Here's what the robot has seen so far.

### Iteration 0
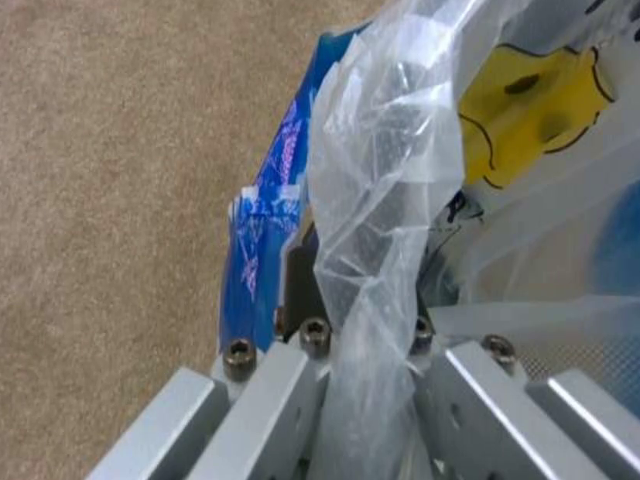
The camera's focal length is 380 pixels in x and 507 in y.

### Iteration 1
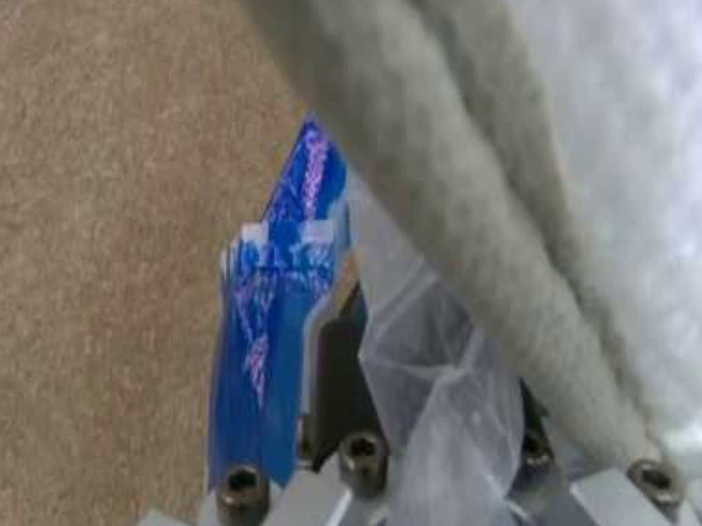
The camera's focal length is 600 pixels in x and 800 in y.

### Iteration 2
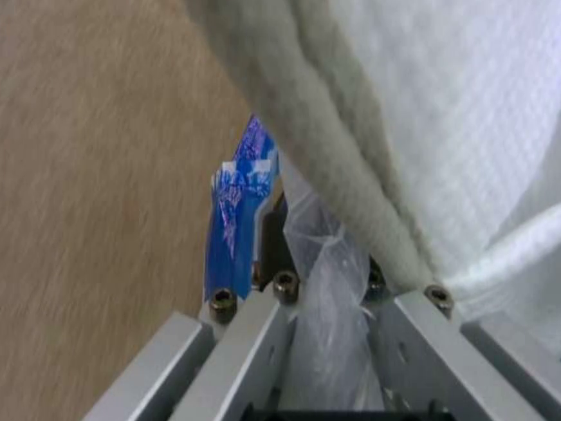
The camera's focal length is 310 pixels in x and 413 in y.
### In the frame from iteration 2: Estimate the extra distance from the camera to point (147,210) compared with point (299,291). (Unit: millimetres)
237

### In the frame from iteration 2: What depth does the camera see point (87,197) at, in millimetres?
326

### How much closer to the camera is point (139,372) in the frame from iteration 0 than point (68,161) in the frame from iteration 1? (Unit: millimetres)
50

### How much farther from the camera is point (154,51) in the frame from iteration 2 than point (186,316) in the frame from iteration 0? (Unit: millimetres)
50

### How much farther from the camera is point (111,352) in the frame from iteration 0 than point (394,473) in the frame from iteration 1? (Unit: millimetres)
214

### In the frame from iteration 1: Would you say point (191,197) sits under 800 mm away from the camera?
yes

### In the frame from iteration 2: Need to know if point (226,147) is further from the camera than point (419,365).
yes

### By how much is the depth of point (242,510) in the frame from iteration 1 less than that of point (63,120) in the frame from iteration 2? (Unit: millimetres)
247

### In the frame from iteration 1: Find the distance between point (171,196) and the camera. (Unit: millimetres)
374

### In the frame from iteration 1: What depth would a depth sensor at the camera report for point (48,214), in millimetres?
354

